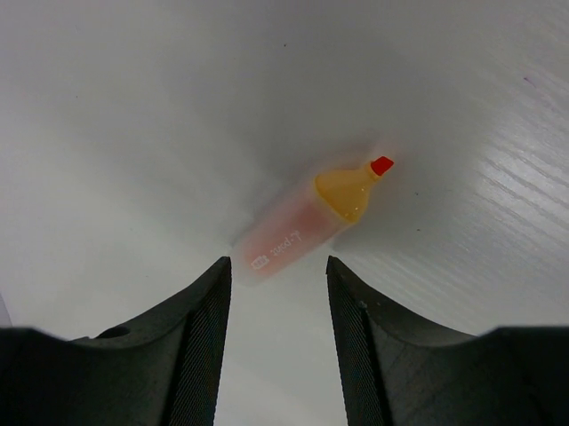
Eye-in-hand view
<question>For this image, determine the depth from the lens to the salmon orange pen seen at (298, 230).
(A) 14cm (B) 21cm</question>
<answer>A</answer>
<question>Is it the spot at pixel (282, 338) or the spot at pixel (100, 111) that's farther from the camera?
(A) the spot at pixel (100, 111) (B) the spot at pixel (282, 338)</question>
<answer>B</answer>
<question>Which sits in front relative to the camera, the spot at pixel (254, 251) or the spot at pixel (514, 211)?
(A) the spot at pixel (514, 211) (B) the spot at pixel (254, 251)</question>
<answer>A</answer>
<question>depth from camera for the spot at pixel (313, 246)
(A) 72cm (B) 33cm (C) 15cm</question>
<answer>C</answer>
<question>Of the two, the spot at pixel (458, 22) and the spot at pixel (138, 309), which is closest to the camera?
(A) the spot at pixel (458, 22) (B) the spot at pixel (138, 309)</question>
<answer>A</answer>
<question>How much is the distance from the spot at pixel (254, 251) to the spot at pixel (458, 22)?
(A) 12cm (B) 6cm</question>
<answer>A</answer>
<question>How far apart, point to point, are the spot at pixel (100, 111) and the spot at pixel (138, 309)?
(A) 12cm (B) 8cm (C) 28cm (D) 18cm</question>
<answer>D</answer>
